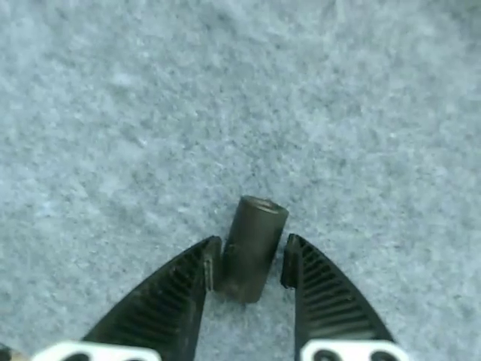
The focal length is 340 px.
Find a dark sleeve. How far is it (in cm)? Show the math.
Position in the image: (256, 218)
Endpoints: (226, 241), (273, 257)
Size in the image = √((273 − 226)² + (257 − 241)²) = 50 px
True size ≈ 1.7 cm
Depth = focal length × true size / size in the image = 340 × 1.7 / 50 = 11.6 cm
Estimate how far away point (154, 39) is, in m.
0.127
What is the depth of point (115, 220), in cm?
13.5
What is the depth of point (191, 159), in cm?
12.9
